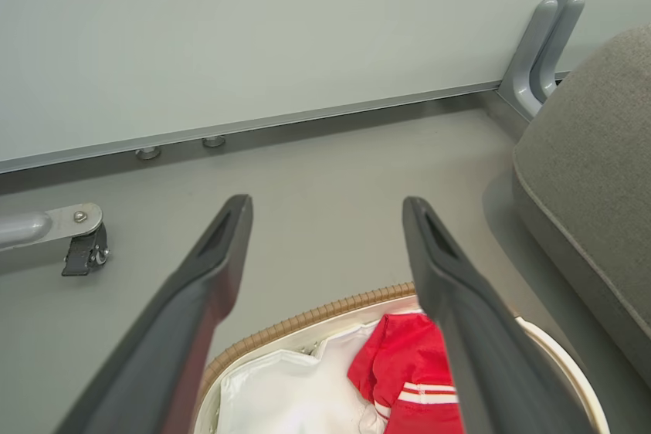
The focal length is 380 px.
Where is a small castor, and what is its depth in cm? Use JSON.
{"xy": [83, 250], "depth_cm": 44.0}
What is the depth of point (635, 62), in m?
0.358
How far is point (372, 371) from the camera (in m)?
0.346
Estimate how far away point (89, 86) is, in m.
0.451
